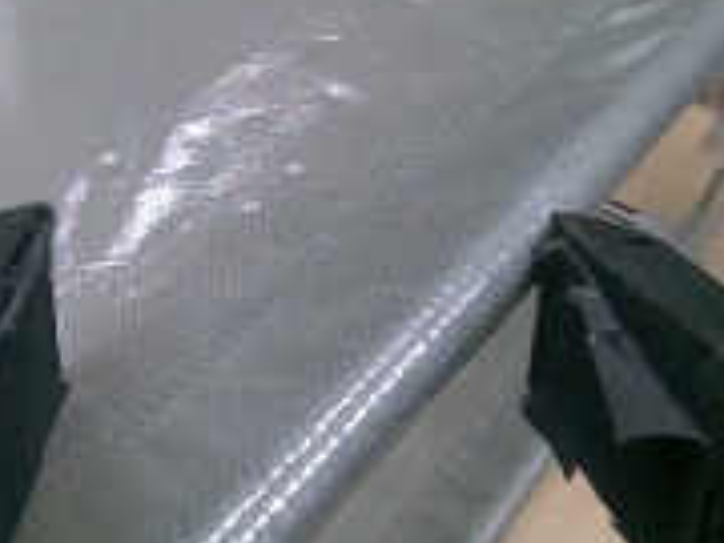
Input: I need to know which of the surface at column 665, row 480 and the surface at column 464, row 480 is farther from the camera. Format: JSON
Output: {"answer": "surface at column 464, row 480"}
Input: Is the surface at column 524, row 516 or is the surface at column 641, row 468 the farther one from the camera? Format: JSON
Output: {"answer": "surface at column 524, row 516"}
Input: Estimate the camera's range to the surface at column 472, row 460. Answer in centimeters. Format: JSON
Output: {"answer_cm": 30.9}
Input: How far is the surface at column 472, row 460 located from the surface at column 524, row 516 in centimeters? Format: JSON
Output: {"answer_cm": 2.4}
